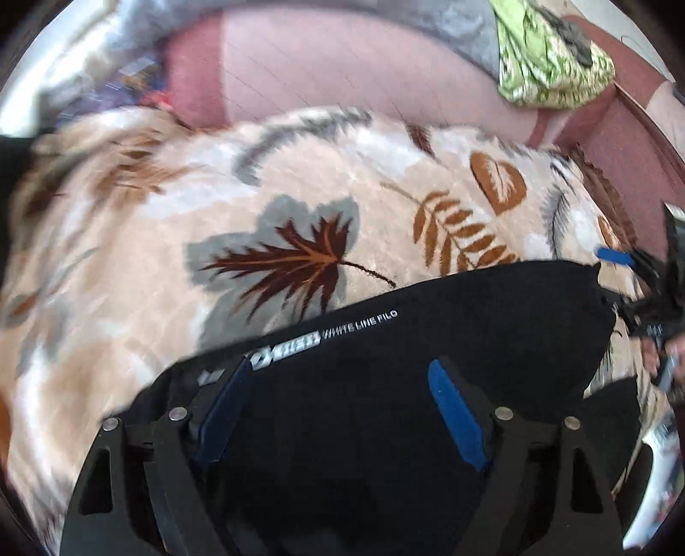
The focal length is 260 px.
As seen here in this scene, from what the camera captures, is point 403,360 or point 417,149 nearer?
point 403,360

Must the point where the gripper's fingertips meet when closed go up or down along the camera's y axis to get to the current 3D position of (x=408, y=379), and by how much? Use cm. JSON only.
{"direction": "down", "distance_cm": 2.5}

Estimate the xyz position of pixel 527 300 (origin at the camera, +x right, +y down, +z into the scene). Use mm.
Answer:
(181, 12, 209)

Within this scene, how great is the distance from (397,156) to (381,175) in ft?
0.163

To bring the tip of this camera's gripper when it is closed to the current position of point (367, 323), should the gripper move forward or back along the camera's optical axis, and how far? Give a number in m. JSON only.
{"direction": "forward", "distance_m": 0.041}

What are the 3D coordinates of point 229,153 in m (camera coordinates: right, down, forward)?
(-0.122, -0.147, 0.244)

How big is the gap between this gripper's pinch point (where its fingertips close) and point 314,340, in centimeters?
3.4

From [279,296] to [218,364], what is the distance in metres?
0.063

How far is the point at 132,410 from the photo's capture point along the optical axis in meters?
0.109

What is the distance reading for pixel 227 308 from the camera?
0.167 metres

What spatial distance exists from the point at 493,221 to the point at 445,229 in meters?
0.078

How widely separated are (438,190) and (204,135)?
0.293m

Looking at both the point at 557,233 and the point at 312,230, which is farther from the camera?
the point at 557,233

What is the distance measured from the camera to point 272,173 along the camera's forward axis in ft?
0.767

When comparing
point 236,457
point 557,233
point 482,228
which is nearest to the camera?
point 236,457

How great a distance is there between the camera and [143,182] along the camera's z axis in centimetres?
20.8

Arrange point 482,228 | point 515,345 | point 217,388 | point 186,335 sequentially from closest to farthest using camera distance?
point 217,388, point 186,335, point 515,345, point 482,228

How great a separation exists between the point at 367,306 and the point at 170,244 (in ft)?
0.542

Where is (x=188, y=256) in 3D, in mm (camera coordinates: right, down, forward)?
(-118, -24, 180)

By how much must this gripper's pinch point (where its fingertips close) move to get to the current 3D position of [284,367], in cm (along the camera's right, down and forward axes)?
(-3.4, 1.3, 2.1)

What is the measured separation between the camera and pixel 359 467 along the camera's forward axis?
128 millimetres

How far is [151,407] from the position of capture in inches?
4.40

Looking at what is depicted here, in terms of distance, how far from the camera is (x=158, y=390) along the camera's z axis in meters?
0.120

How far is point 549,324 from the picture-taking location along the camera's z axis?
205 millimetres

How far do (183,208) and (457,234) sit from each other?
0.841 ft

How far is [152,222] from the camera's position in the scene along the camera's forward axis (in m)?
0.188
